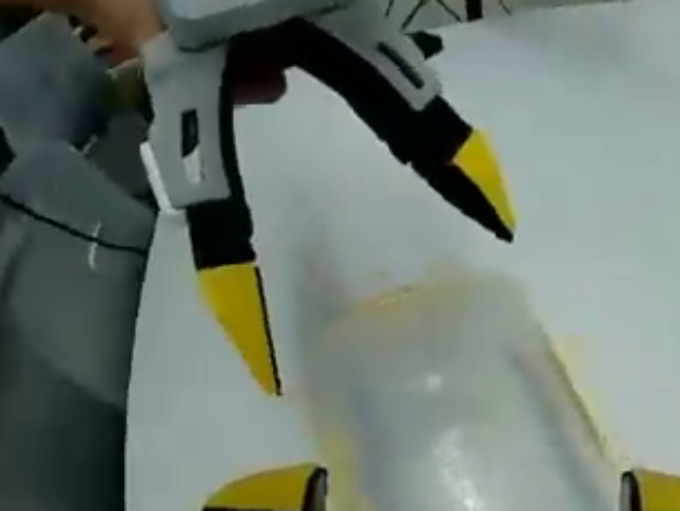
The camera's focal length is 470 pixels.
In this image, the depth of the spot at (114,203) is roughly 18.7 inches.
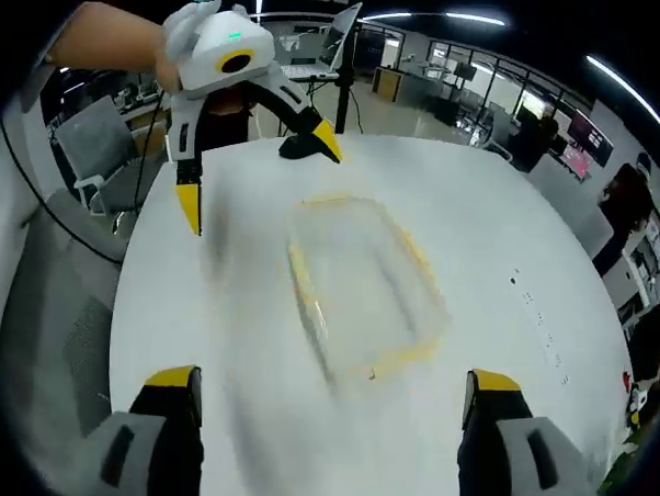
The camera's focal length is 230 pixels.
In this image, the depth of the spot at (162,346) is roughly 7.4 inches.
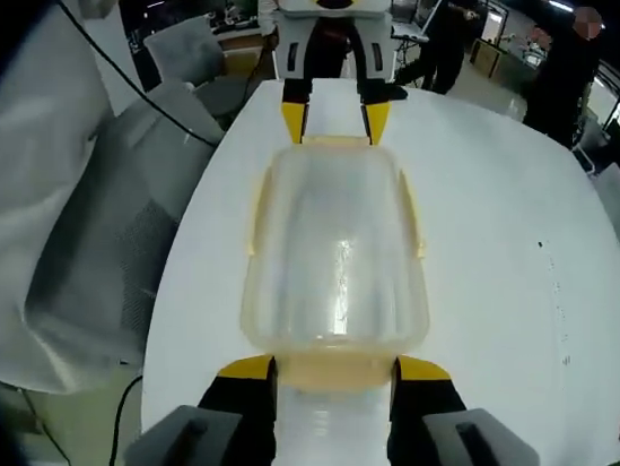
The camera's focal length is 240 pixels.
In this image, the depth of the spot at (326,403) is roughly 7.6 inches.
